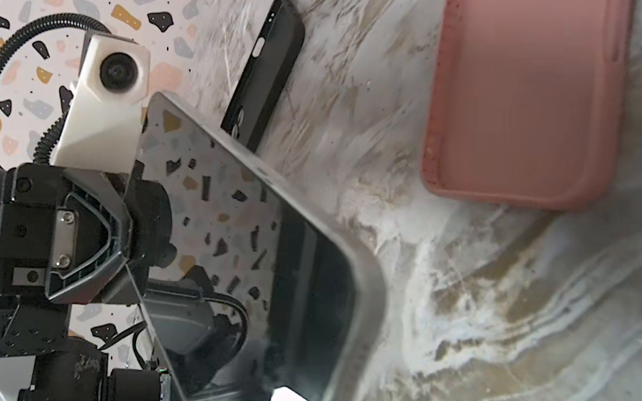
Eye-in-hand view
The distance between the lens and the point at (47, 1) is 68 cm.
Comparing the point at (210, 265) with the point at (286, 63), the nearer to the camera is the point at (210, 265).
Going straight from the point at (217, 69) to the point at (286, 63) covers 24 cm.
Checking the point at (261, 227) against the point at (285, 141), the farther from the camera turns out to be the point at (285, 141).
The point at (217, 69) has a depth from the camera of 58 cm.
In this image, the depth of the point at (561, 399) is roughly 17 cm.
